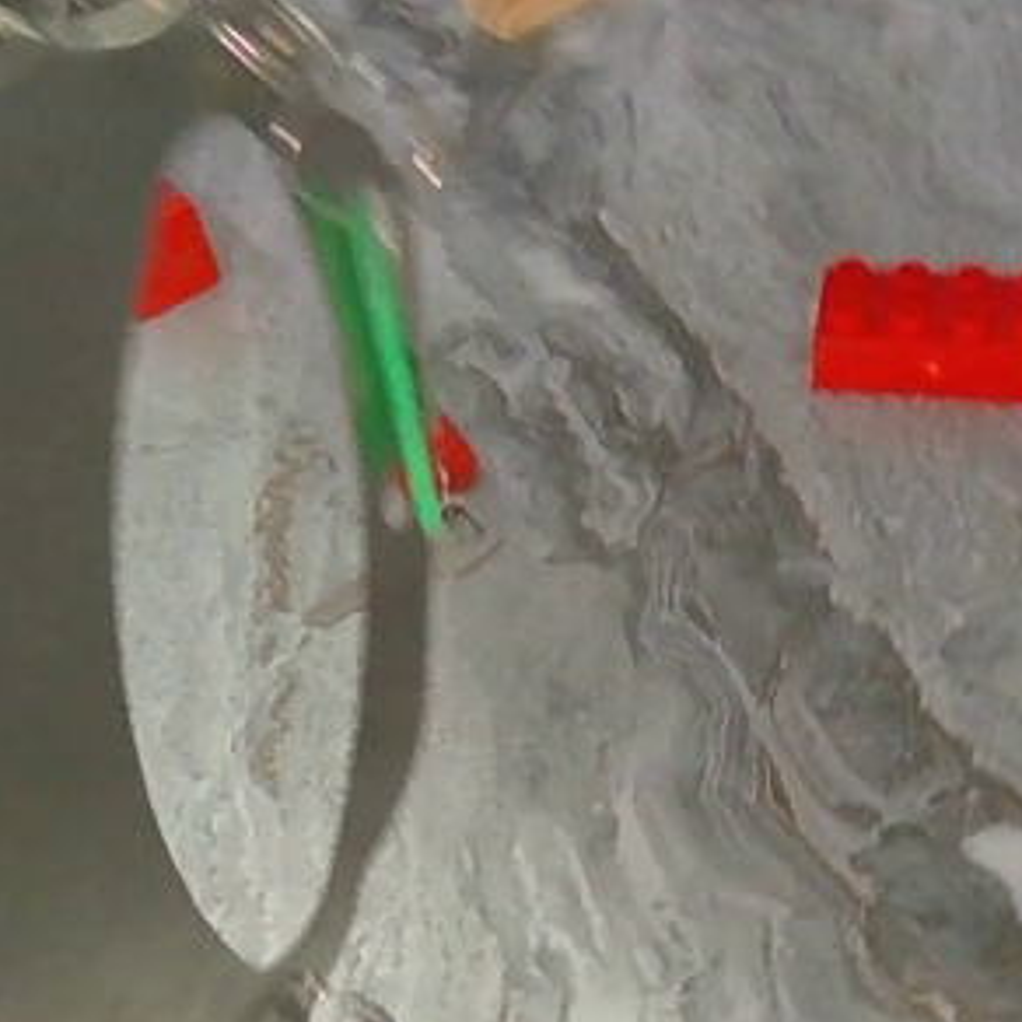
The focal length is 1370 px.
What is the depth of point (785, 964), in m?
0.274
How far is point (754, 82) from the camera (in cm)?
47.0
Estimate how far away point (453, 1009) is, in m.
0.275
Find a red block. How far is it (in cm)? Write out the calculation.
Location: (936, 330)
Edge pixels: (933, 396), (941, 266)
Size in the image = √((941 − 933)² + (396 − 266)²) = 130 px
Physical size ≈ 3.5 cm
Depth = focal length × physical size ÷ size in the image = 1370 × 3.5 ÷ 130 = 36.9 cm
